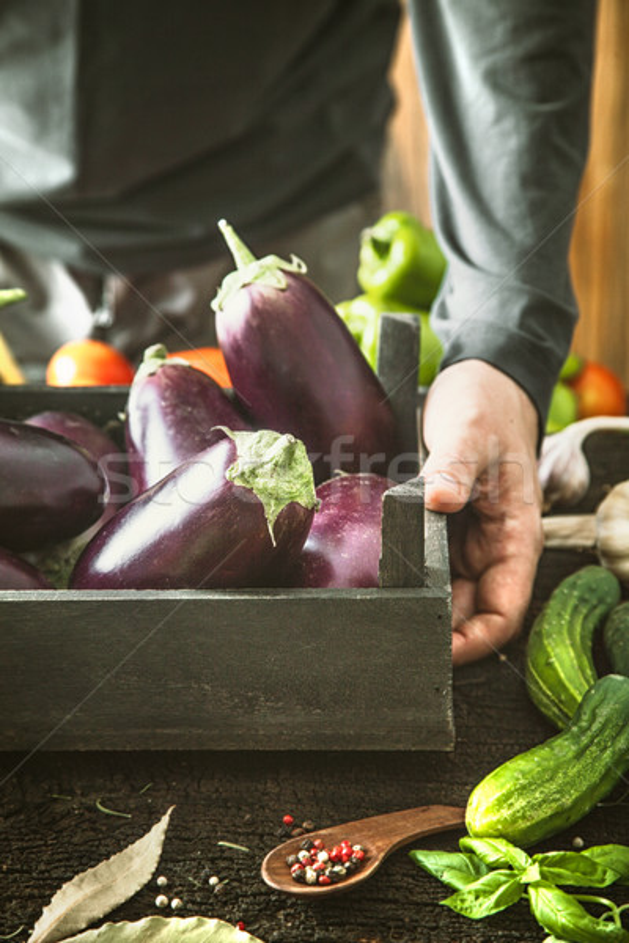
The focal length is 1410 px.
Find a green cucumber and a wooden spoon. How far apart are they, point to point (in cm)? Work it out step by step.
Green cucumber: at (568, 642), depth ≈ 77.8 cm
Wooden spoon: at (367, 838), depth ≈ 68.7 cm
Offset in the image plane ≈ 14.3 cm
Depth offset = 77.8 - 68.7 = 9.1 cm
Total distance = √(offset in the image plane² + depth offset²) = √(14.3² + 9.1²) = 16.9 cm
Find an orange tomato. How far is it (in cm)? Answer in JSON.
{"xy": [88, 365], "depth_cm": 122.5}
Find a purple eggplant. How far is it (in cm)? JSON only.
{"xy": [301, 365], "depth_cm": 83.8}
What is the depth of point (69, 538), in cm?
80.6
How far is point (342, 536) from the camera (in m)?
0.755
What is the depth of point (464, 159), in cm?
106.9
